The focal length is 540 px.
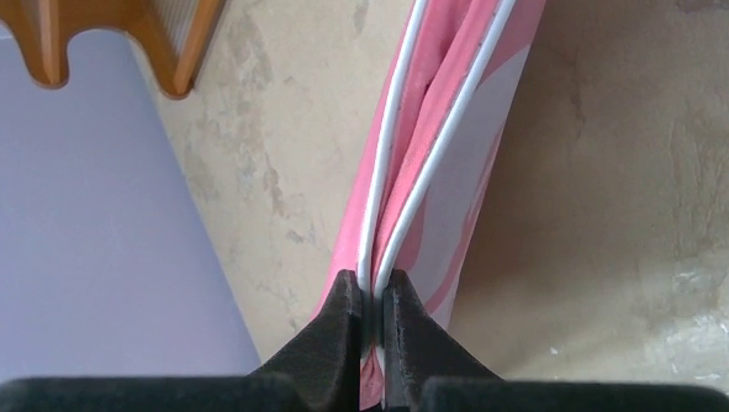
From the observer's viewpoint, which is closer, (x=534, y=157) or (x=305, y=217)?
(x=534, y=157)

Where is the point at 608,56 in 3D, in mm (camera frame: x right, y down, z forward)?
(121, -74, 263)

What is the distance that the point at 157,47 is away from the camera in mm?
699

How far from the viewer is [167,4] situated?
2.109 feet

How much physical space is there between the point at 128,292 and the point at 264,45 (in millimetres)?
471

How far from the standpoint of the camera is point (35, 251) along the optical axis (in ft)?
2.494

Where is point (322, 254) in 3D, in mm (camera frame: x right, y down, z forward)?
(-44, 51, 560)

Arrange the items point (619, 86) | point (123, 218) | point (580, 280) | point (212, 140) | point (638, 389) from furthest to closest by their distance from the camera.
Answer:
1. point (123, 218)
2. point (212, 140)
3. point (580, 280)
4. point (619, 86)
5. point (638, 389)

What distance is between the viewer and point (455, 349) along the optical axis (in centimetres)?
8.8

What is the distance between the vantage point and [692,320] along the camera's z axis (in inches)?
10.44

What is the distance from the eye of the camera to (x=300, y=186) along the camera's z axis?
21.89 inches

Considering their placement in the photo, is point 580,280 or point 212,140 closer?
point 580,280

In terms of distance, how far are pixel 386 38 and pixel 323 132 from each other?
0.419 ft

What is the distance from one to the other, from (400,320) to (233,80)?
552mm

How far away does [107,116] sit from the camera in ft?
2.836

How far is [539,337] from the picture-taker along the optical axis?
0.352 meters

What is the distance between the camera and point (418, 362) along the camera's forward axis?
0.271 feet

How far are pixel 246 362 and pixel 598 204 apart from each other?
2.288 feet

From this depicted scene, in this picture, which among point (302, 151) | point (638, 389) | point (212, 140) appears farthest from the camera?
point (212, 140)

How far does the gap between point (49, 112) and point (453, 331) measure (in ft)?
2.359

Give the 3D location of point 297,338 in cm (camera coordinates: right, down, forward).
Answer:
(-1.2, 2.3, 9.4)

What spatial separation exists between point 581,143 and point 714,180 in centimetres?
6.9

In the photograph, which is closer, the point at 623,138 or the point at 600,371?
the point at 623,138
